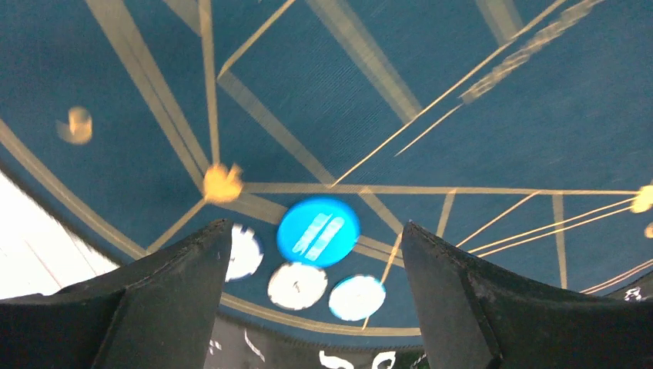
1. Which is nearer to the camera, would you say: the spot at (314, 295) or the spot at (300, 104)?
the spot at (300, 104)
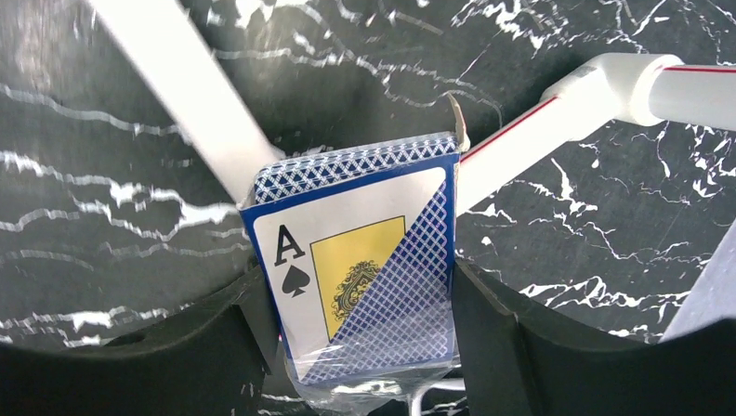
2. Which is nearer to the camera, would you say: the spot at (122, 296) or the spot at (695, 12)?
the spot at (122, 296)
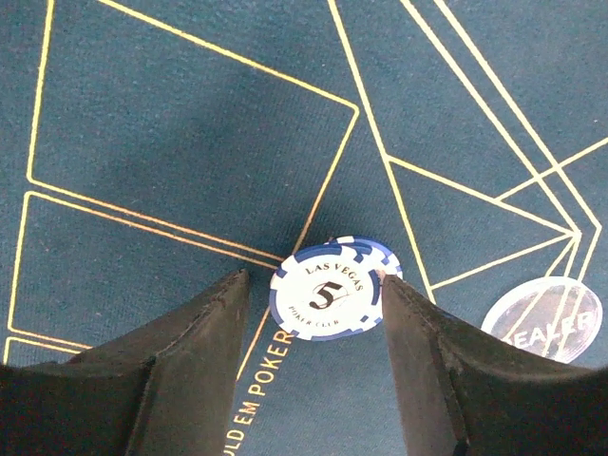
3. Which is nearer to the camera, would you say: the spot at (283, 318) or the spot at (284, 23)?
the spot at (284, 23)
